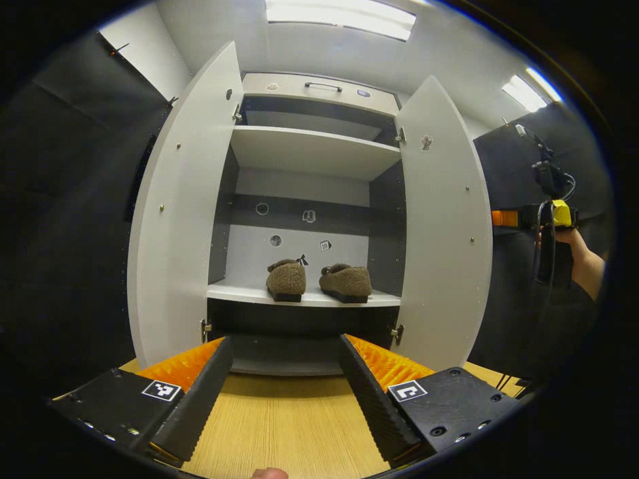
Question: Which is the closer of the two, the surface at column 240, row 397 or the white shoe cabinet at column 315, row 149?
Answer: The surface at column 240, row 397

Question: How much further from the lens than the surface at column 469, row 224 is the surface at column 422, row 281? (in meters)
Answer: 0.116 metres

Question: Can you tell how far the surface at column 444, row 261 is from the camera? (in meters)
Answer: 0.357 metres

